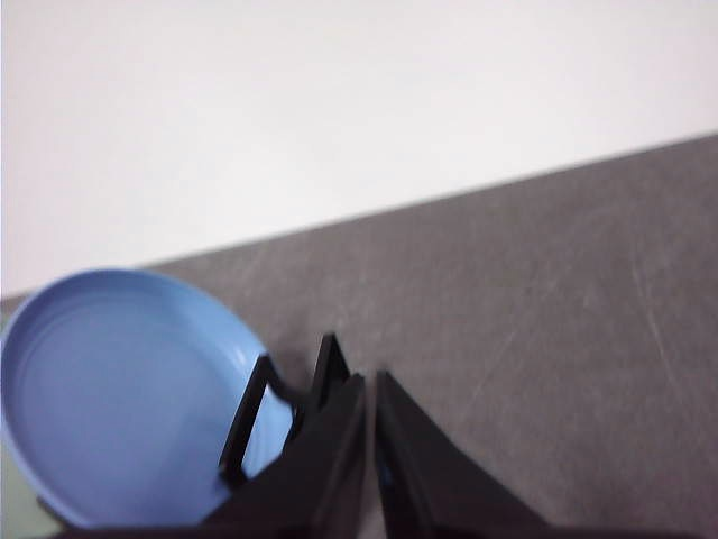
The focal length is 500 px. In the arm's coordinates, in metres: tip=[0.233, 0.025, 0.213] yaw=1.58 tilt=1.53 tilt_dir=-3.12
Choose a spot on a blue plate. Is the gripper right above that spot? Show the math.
Blue plate: pixel (128, 365)
Going straight down, the gripper lands: below the picture
Offset right in the picture ≈ -0.190 m
Offset up in the picture ≈ 0.185 m
Picture right, in the arm's axes = (cos(yaw), sin(yaw)) = (cos(1.58), sin(1.58)) = (-0.009, 1.000)
Picture up, in the arm's axes = (-sin(yaw), cos(yaw)) = (-1.000, -0.009)
Move = offset right · picture right + offset up · picture up = -0.190 · (-0.009, 1.000) + 0.185 · (-1.000, -0.009) = (-0.183, -0.192) m
New position = tip + move = (0.233, 0.025) + (-0.183, -0.192) = (0.050, -0.167) m
Length of the move = √((-0.183)² + (-0.192)²) = 0.265 m
Lined up (within 0.02 m)? 0.265 ≥ 0.02, so no
